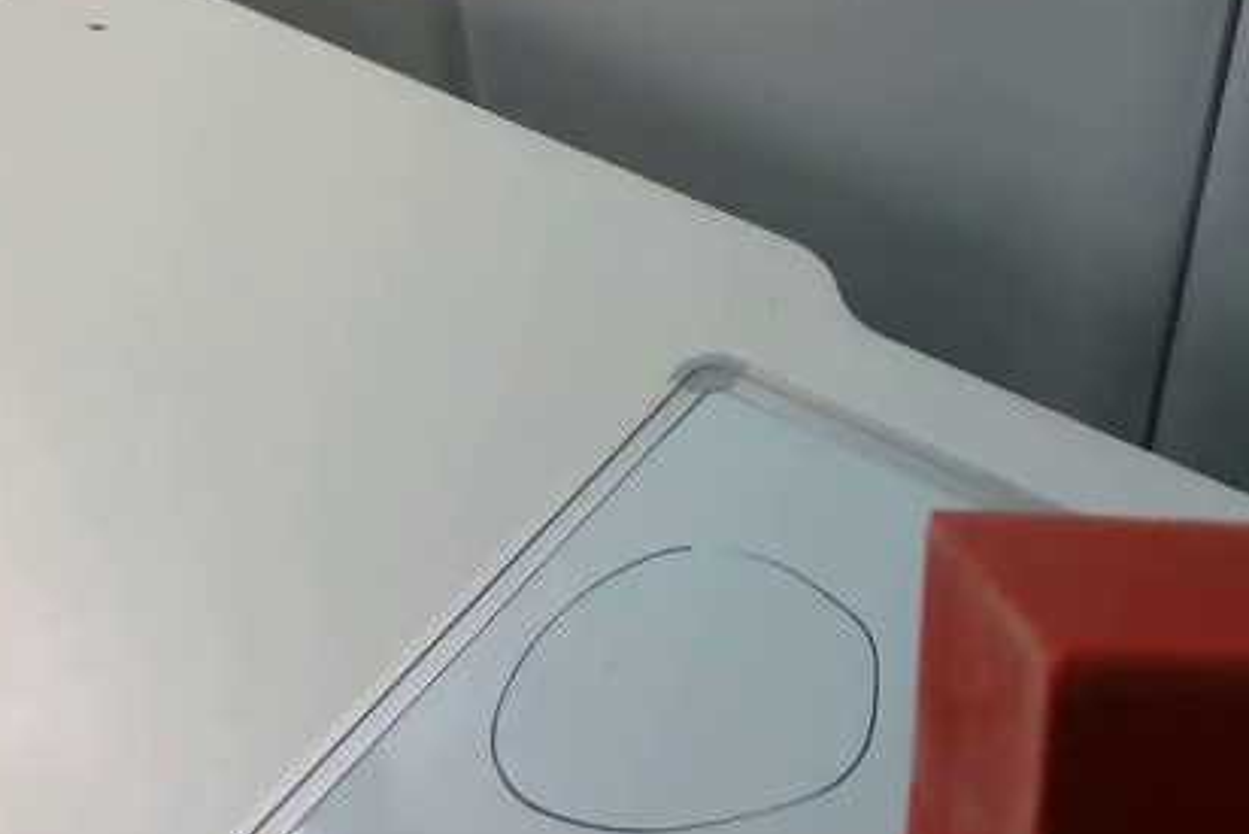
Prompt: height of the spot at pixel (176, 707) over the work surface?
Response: It's 0.0 cm up.

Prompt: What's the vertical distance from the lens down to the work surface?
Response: It's 52.9 cm up.

